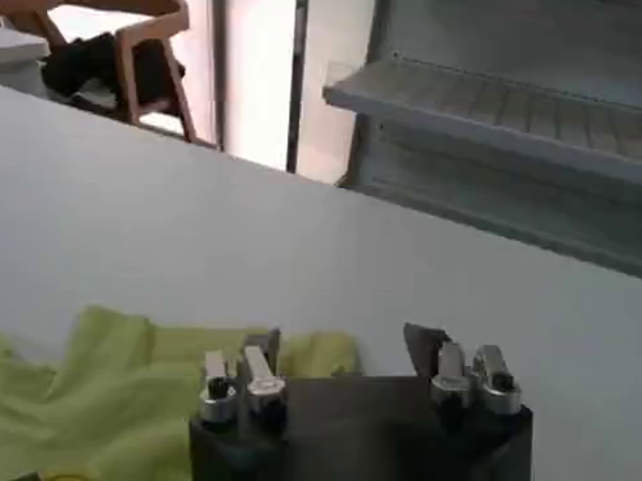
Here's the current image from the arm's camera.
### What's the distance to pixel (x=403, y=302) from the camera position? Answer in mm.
It's roughly 279 millimetres from the lens.

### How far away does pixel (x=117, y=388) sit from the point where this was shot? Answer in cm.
Roughly 20.7 centimetres.

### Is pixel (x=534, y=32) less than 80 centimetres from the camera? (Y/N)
N.

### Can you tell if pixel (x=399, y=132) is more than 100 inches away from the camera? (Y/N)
N.

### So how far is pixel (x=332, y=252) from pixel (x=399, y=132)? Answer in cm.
approx 100.8 centimetres

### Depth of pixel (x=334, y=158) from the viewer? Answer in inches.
About 56.0 inches.

